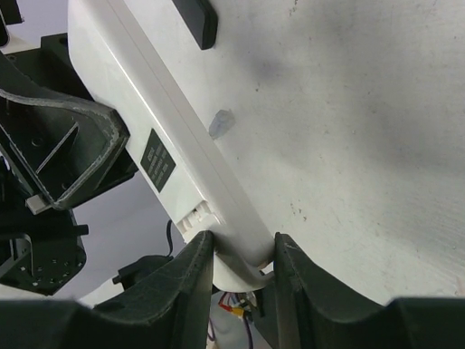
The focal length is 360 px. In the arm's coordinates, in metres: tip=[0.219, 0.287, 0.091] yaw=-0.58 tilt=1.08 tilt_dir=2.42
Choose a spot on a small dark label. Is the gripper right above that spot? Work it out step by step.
Small dark label: at (158, 164)
Going straight down, the gripper lands at: (396, 176)
Error right in the picture ≈ -0.036 m
Error up in the picture ≈ 0.022 m
Picture right, in the arm's axes = (cos(yaw), sin(yaw)) = (cos(-0.58), sin(-0.58)) = (0.836, -0.548)
Picture up, in the arm's axes = (-sin(yaw), cos(yaw)) = (0.548, 0.836)
Move = error right × picture right + error up × picture up = -0.036 × (0.836, -0.548) + 0.022 × (0.548, 0.836) = (-0.018, 0.038) m
Goal = tip + move = (0.219, 0.287) + (-0.018, 0.038) = (0.201, 0.325) m
Distance to move = √((-0.018)² + 0.038²) = 0.042 m
Lined up (within 0.02 m)? 0.042 ≥ 0.02, so no
